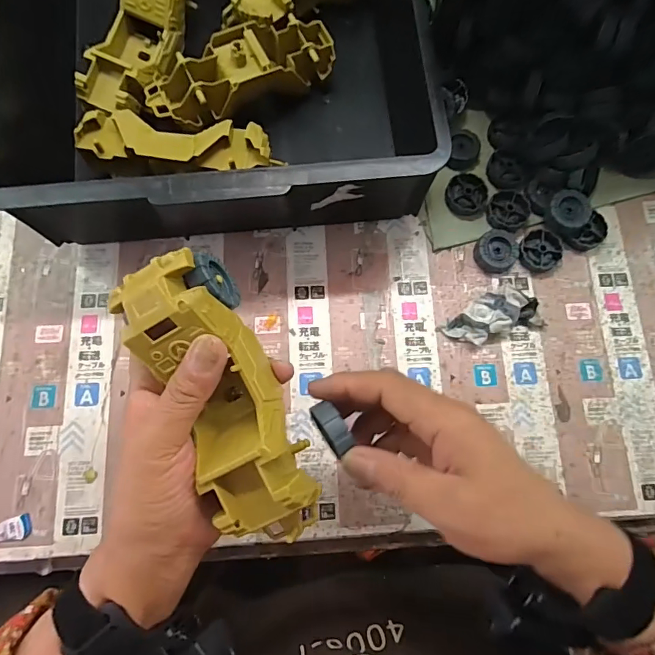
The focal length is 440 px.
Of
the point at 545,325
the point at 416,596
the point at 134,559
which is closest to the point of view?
the point at 134,559

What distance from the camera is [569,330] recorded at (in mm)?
392

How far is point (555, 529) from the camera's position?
0.210 meters

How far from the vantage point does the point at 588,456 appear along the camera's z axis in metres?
0.361

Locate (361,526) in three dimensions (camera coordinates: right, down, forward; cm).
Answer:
(2.8, 16.4, 35.0)

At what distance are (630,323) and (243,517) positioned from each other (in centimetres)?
37.5

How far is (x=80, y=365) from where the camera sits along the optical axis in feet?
1.255

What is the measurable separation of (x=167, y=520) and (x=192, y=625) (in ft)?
0.295

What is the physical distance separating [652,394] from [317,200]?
337 millimetres

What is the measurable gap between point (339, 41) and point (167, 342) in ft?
1.303

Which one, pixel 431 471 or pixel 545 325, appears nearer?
pixel 431 471

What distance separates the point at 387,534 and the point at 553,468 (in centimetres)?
15.1

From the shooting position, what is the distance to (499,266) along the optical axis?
0.401 meters

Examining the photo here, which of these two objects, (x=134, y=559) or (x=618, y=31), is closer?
(x=134, y=559)

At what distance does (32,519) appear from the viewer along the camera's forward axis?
35.1 cm

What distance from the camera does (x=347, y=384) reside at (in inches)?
10.03

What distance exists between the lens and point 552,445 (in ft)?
1.194

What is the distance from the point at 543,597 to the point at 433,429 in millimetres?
128

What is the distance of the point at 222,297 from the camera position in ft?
0.833

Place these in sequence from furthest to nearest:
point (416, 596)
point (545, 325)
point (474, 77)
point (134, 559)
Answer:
point (474, 77)
point (545, 325)
point (416, 596)
point (134, 559)

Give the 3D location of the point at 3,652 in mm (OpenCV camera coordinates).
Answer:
(-169, 170, 225)

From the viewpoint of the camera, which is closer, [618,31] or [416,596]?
[416,596]

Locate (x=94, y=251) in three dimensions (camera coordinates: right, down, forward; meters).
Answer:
(-0.216, -0.070, 0.413)
